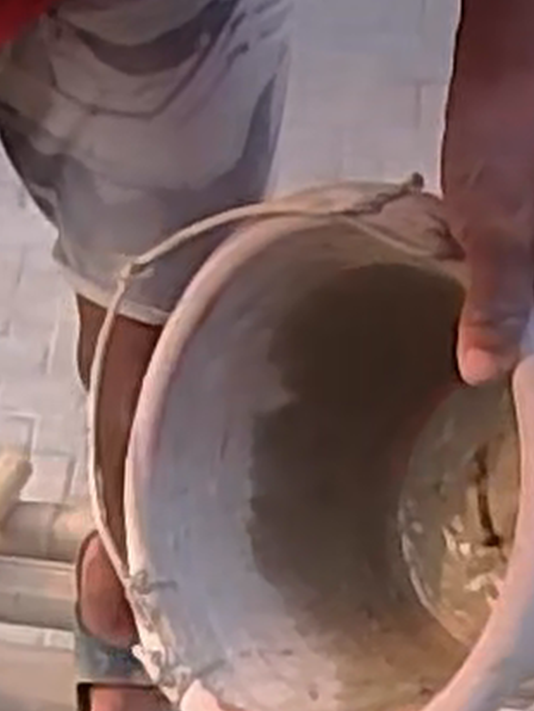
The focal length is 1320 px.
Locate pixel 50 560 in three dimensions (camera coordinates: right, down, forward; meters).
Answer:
(-0.195, 0.185, 1.176)

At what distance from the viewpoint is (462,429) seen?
2.274 ft

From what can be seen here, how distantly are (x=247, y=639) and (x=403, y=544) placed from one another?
4.78 inches

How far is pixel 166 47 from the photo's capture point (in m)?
0.622

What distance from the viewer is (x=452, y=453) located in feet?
2.277

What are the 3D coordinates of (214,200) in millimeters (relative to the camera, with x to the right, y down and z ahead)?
(-27, -78, 664)

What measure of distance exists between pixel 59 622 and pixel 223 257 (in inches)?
24.33

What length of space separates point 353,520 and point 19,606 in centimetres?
54.2

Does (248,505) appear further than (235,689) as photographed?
Yes

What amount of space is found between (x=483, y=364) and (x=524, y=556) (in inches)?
2.81

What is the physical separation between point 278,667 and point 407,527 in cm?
12.4

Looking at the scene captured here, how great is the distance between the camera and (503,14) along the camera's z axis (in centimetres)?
47.6

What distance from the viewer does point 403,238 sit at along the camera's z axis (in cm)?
54.0

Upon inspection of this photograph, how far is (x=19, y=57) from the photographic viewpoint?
67.3 centimetres

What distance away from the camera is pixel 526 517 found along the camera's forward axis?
0.481 meters

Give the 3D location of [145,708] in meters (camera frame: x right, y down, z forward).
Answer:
(-0.098, 0.284, 1.052)

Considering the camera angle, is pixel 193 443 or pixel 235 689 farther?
pixel 193 443

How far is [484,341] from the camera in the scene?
0.489m

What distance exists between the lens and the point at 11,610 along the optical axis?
114.8 cm

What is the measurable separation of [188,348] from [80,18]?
0.167 m
